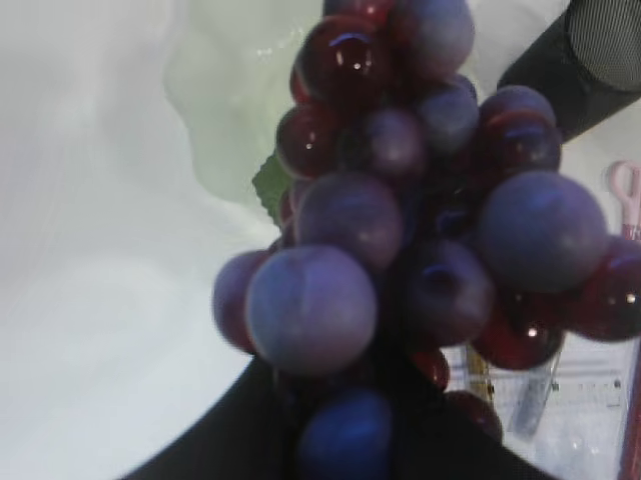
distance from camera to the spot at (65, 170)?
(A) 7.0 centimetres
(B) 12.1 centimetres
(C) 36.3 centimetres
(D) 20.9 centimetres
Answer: (C) 36.3 centimetres
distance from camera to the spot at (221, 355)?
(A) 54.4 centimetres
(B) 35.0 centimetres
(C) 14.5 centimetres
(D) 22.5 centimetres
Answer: (B) 35.0 centimetres
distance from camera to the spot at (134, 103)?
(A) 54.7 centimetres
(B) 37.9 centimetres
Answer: (B) 37.9 centimetres
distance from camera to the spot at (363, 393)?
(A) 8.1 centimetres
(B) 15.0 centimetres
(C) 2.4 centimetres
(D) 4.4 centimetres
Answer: (A) 8.1 centimetres
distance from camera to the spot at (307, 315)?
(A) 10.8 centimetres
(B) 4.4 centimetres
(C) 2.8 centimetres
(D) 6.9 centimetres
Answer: (D) 6.9 centimetres
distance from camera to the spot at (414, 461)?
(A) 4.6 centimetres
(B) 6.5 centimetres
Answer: (B) 6.5 centimetres
